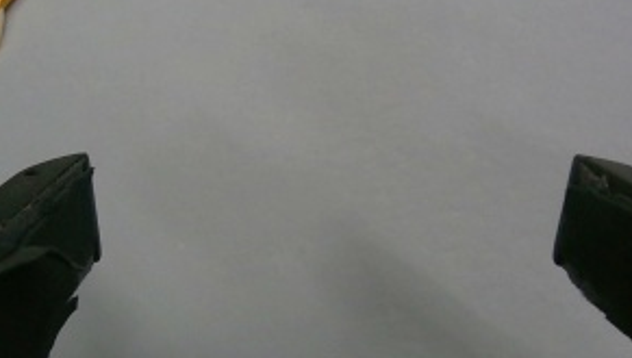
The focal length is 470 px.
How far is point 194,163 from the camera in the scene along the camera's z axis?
6.66 inches

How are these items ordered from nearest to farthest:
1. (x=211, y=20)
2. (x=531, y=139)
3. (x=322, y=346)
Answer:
(x=322, y=346) → (x=531, y=139) → (x=211, y=20)

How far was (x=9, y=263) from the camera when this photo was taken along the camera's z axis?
0.060m

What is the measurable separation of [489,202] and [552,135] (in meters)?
0.035

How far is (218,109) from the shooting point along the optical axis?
17.7 centimetres

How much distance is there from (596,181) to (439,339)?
81mm

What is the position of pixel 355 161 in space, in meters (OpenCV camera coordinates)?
(0.013, -0.006, 0.169)

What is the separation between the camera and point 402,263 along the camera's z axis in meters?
0.156

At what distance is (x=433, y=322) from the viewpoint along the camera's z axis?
0.492ft

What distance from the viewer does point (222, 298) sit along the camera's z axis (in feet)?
0.501

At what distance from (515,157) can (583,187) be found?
8.5 centimetres

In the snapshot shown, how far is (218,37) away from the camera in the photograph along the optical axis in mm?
189

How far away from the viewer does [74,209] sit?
0.259ft

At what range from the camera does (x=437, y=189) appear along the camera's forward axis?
16.5 cm

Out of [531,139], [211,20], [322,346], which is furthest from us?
[211,20]

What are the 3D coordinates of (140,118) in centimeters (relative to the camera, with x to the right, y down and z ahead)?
(-6.8, -2.3, 17.6)

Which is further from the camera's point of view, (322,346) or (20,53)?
(20,53)

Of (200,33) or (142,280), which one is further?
(200,33)

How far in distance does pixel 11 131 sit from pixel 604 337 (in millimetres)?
216

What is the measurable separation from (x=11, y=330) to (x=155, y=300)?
0.093m

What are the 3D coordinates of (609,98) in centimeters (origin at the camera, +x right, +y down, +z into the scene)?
(10.5, -2.9, 17.5)

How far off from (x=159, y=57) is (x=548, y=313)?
16.5 centimetres

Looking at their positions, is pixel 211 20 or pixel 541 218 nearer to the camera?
pixel 541 218
